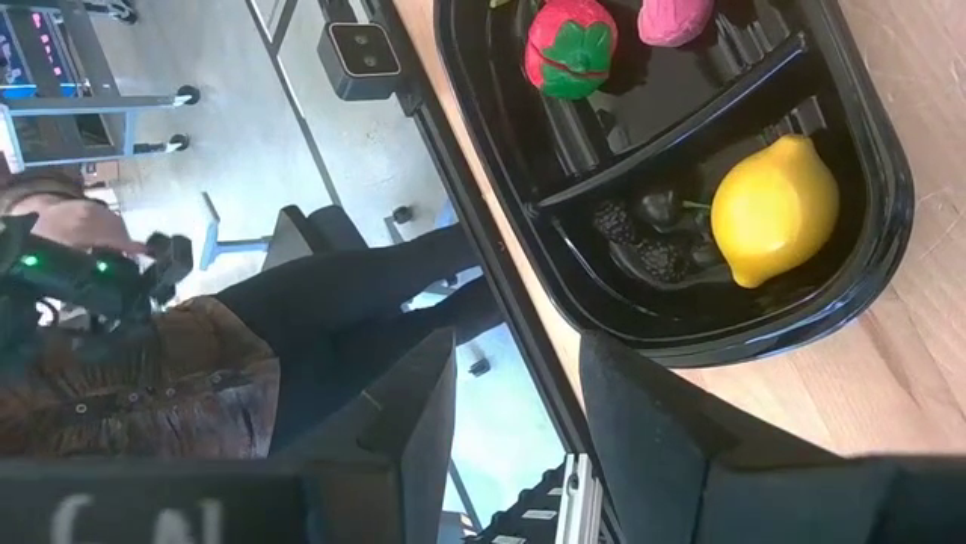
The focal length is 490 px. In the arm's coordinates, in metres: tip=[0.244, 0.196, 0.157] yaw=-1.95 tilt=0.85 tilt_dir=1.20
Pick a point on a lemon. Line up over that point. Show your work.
Lemon: at (776, 197)
Going straight down, the gripper lands at: (756, 244)
Error right in the image: about 0.003 m
Error up in the image: about 0.019 m
Image right, in the arm's axes = (cos(yaw), sin(yaw)) = (cos(-1.95), sin(-1.95)) = (-0.370, -0.929)
Image up, in the arm's axes = (-sin(yaw), cos(yaw)) = (0.929, -0.370)
Move = error right * image right + error up * image up = 0.003 * (-0.370, -0.929) + 0.019 * (0.929, -0.370) = (0.017, -0.010) m
Target = tip + move = (0.244, 0.196) + (0.017, -0.010) = (0.261, 0.186) m
Length of the move = sqrt(0.017^2 + (-0.010)^2) = 0.01972 m
Already lined up (within 0.02 m)? 0.01972 < 0.02, so yes
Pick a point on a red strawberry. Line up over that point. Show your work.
Red strawberry: at (571, 40)
Going straight down, the gripper lands at: (756, 244)
Error right in the image: about -0.091 m
Error up in the image: about 0.076 m
Image right, in the arm's axes = (cos(yaw), sin(yaw)) = (cos(-1.95), sin(-1.95)) = (-0.370, -0.929)
Image up, in the arm's axes = (-sin(yaw), cos(yaw)) = (0.929, -0.370)
Move = error right * image right + error up * image up = -0.091 * (-0.370, -0.929) + 0.076 * (0.929, -0.370) = (0.104, 0.056) m
Target = tip + move = (0.244, 0.196) + (0.104, 0.056) = (0.348, 0.252) m
Length of the move = sqrt(0.104^2 + 0.056^2) = 0.118 m
Already lined up (within 0.02 m)? 0.118 >= 0.02, so no
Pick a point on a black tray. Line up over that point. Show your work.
Black tray: at (779, 88)
Going straight down, the gripper lands at: (756, 244)
Error right in the image: about -0.006 m (measured in the arm's xy plane; from this camera angle, the point appears right of the landing spot)
Error up in the image: about 0.056 m
Image right, in the arm's axes = (cos(yaw), sin(yaw)) = (cos(-1.95), sin(-1.95)) = (-0.370, -0.929)
Image up, in the arm's axes = (-sin(yaw), cos(yaw)) = (0.929, -0.370)
Move = error right * image right + error up * image up = -0.006 * (-0.370, -0.929) + 0.056 * (0.929, -0.370) = (0.054, -0.015) m
Target = tip + move = (0.244, 0.196) + (0.054, -0.015) = (0.298, 0.181) m
Length of the move = sqrt(0.054^2 + (-0.015)^2) = 0.056 m
Already lined up (within 0.02 m)? 0.056 >= 0.02, so no
